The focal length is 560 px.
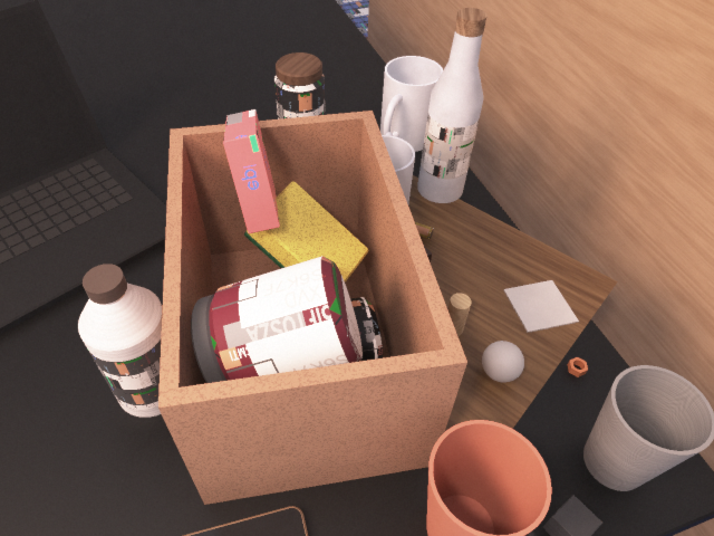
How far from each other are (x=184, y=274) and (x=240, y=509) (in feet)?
0.67

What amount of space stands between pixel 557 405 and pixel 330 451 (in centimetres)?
23.8

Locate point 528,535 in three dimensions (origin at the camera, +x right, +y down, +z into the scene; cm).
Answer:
(13.7, 21.5, 46.0)

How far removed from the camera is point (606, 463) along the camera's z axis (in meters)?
0.47

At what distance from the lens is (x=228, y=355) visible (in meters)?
0.39

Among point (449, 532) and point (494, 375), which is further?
point (494, 375)

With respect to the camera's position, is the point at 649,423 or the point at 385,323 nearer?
the point at 649,423

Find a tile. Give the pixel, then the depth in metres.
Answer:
[540,306], 0.625 metres

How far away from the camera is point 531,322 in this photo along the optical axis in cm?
61.0

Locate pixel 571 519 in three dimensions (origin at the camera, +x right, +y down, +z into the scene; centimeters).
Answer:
(16.8, 19.8, 45.1)

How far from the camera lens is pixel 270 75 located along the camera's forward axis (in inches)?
36.91

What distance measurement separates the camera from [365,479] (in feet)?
1.62

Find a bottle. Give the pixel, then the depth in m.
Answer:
(453, 114), 0.638 m

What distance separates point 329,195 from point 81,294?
29.7cm

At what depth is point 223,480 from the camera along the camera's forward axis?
444 millimetres

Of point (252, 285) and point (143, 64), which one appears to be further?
point (143, 64)

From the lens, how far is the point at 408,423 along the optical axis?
1.409ft

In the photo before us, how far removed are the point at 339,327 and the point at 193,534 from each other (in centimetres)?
21.9

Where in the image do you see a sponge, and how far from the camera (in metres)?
(308,235), 0.526 metres

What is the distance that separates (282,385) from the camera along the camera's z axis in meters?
0.36

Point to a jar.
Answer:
(277, 324)
